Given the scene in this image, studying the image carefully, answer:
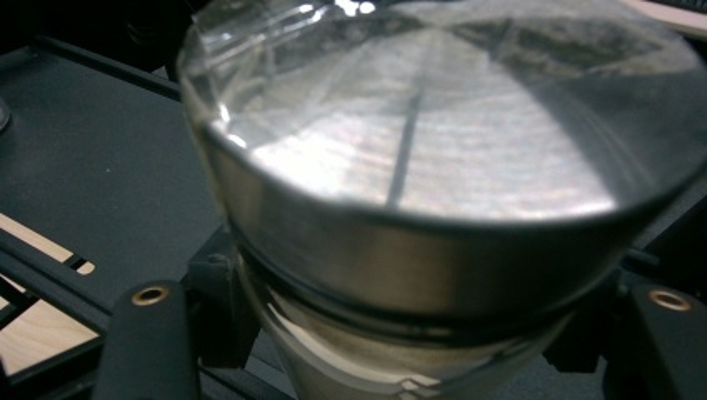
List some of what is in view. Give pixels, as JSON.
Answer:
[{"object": "silver lid", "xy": [434, 157]}]

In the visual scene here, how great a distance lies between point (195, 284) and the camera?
0.072 m

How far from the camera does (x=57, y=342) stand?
1.348 feet
